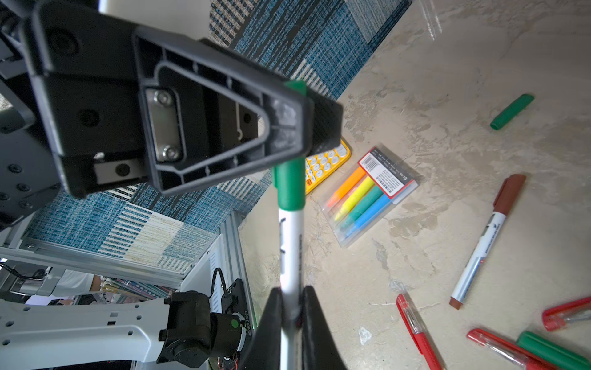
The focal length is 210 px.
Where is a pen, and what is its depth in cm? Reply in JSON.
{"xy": [512, 187], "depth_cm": 21.4}
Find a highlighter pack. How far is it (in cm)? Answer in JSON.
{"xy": [378, 182], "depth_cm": 31.3}
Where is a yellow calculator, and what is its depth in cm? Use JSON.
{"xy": [325, 162], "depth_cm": 42.3}
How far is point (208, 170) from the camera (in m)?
0.092
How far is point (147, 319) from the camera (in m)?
0.293
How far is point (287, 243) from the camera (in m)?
0.080
